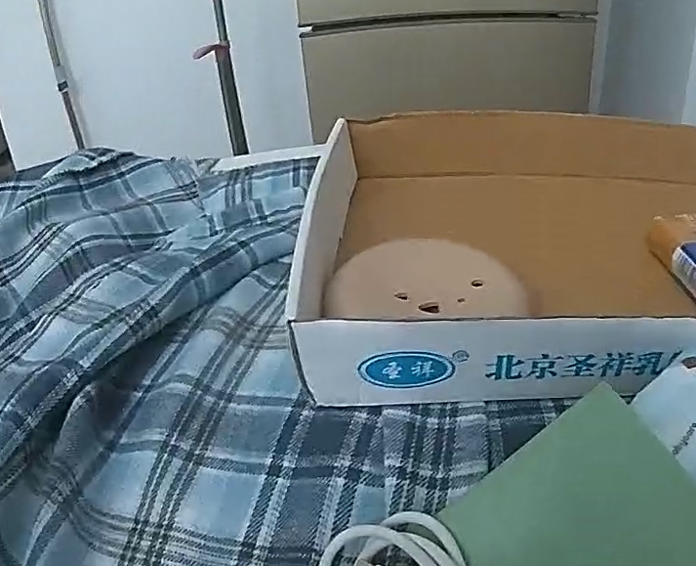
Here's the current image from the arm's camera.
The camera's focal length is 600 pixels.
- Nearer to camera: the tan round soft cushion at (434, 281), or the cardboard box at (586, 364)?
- the cardboard box
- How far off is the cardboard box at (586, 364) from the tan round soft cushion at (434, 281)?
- 7.3 cm
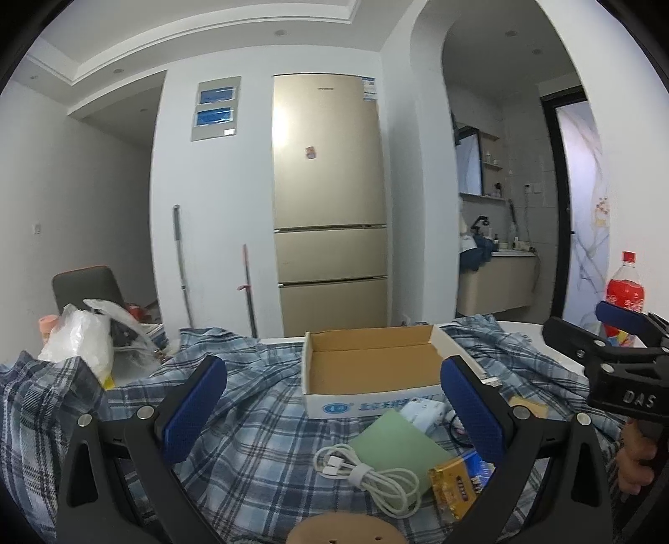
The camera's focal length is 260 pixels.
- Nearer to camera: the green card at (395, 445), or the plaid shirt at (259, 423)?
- the green card
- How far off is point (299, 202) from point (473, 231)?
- 145.0 cm
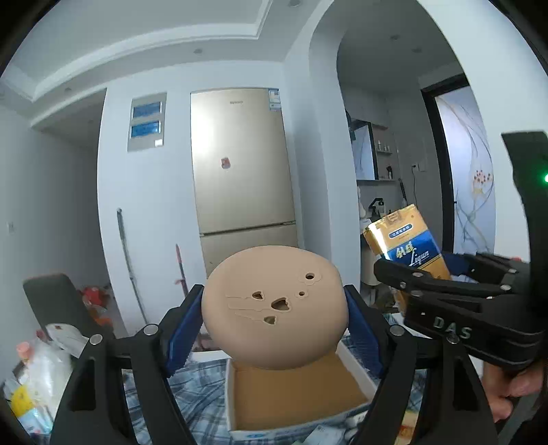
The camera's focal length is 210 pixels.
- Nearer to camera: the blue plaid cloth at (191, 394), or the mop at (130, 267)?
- the blue plaid cloth
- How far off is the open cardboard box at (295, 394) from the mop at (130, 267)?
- 163.6 cm
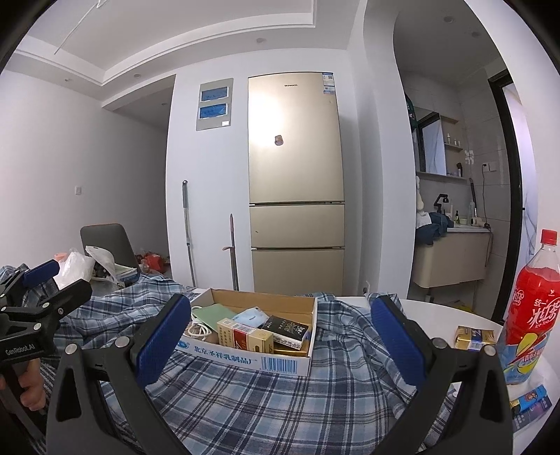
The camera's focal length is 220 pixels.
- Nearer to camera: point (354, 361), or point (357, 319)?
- point (354, 361)
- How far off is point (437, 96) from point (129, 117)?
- 402.6 cm
